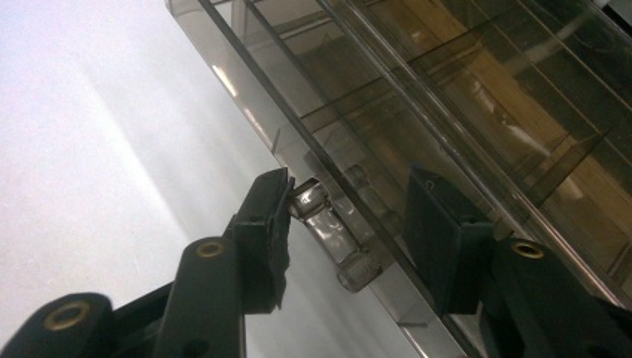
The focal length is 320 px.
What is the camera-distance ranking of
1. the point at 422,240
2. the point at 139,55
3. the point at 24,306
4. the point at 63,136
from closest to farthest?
the point at 422,240, the point at 24,306, the point at 63,136, the point at 139,55

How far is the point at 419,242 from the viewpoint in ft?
0.28

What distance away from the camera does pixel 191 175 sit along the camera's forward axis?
0.597ft

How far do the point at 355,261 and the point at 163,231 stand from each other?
118 millimetres

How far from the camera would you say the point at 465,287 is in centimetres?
7.4

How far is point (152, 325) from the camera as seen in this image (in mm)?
61

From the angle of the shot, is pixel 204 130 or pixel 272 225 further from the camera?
pixel 204 130

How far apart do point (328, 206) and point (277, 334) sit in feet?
0.33

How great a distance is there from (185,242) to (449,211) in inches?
5.44

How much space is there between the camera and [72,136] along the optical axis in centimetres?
17.5

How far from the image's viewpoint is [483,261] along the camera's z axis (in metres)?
0.07

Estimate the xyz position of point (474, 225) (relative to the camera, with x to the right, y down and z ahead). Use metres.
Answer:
(0.035, 0.010, 0.070)

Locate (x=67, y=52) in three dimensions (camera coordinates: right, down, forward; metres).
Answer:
(-0.148, -0.076, 0.192)

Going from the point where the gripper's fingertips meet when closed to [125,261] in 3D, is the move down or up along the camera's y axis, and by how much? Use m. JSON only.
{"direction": "down", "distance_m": 0.032}

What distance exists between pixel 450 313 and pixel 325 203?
4.3cm

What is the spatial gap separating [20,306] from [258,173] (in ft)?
0.41

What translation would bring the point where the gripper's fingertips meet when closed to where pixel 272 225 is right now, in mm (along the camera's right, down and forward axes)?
(-19, 2, -38)

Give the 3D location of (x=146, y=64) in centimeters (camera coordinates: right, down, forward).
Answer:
(-10.5, -7.2, 20.1)

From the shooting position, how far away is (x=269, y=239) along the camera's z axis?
0.07m

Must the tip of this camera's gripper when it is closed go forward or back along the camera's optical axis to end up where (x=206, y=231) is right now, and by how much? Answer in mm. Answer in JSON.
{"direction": "forward", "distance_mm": 60}

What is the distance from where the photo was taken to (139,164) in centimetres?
17.8

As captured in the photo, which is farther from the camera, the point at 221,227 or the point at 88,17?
the point at 88,17

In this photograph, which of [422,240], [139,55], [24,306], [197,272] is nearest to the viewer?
[197,272]

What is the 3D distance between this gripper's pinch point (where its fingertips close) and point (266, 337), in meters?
0.09

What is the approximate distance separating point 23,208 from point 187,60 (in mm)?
121

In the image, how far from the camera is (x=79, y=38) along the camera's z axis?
198 mm

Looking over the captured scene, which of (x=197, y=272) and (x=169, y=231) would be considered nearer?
(x=197, y=272)
